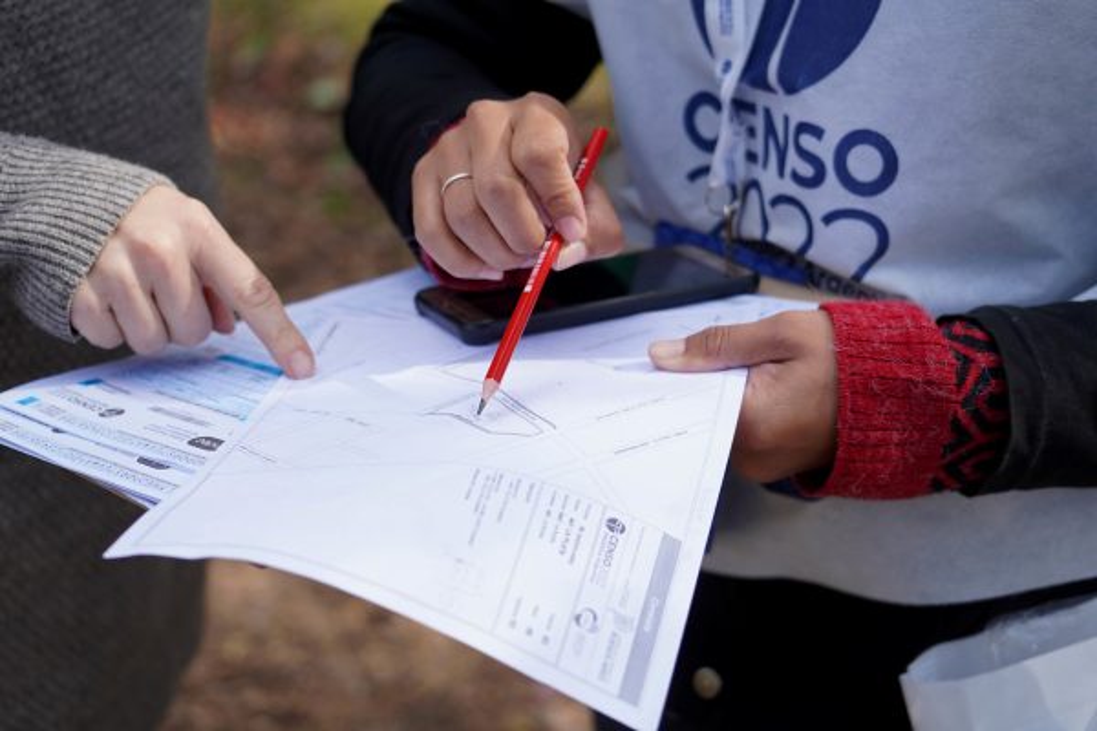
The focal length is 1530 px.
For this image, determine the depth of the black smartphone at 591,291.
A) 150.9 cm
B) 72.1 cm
B)
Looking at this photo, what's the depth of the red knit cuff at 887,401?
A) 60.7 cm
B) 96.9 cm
A)
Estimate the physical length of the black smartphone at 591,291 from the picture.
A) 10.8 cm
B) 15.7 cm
B)
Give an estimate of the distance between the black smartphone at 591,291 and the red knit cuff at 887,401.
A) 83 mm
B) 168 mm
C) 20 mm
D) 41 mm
B)
